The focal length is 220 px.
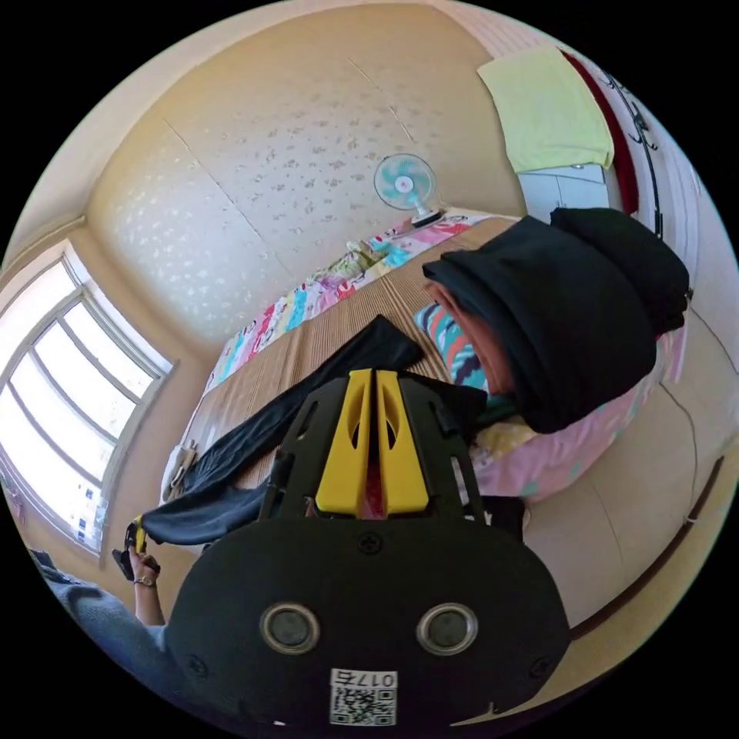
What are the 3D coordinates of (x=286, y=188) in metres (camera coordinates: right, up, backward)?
(-0.668, 1.497, -1.258)

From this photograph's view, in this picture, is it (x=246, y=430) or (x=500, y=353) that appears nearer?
(x=500, y=353)

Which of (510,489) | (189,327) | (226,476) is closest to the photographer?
(510,489)

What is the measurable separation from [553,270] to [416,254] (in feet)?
3.16

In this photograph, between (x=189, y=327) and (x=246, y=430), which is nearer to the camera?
(x=246, y=430)

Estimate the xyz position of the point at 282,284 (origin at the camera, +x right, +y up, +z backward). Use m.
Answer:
(-0.819, 0.864, -1.817)

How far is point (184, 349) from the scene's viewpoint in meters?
2.02

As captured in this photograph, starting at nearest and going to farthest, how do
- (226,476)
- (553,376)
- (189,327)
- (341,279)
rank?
(553,376) < (226,476) < (341,279) < (189,327)

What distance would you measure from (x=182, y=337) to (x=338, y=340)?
2473 mm

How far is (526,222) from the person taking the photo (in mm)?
326

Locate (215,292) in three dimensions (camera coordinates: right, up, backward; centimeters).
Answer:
(-155.6, 84.8, -175.7)

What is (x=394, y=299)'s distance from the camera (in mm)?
857

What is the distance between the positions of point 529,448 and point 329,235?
1926 millimetres

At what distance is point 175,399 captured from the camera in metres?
1.66

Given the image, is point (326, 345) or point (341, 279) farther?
point (341, 279)

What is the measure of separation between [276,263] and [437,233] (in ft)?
4.51

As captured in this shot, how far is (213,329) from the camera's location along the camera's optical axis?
204.8 cm

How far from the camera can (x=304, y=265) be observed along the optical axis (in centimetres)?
172.4

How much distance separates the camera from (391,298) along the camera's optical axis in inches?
34.51

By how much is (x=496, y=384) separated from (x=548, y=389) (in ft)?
0.29

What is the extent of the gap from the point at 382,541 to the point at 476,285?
1.109 ft

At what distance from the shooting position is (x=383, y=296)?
92.1cm

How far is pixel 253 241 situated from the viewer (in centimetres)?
150.2
